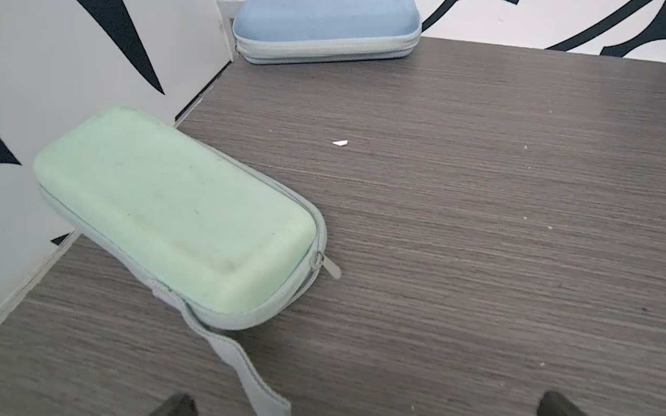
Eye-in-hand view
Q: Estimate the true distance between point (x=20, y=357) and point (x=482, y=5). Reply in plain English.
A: A string stretched from point (x=20, y=357) to point (x=482, y=5) would measure 47.7cm.
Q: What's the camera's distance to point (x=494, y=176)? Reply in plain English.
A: From where the picture was taken, point (x=494, y=176) is about 25.1cm away.
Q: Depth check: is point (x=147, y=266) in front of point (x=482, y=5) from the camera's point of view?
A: yes
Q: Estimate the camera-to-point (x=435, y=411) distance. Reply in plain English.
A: The camera sees point (x=435, y=411) at a depth of 15.3cm.
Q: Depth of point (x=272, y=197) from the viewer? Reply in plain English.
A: The distance between the lens and point (x=272, y=197) is 18.6cm.
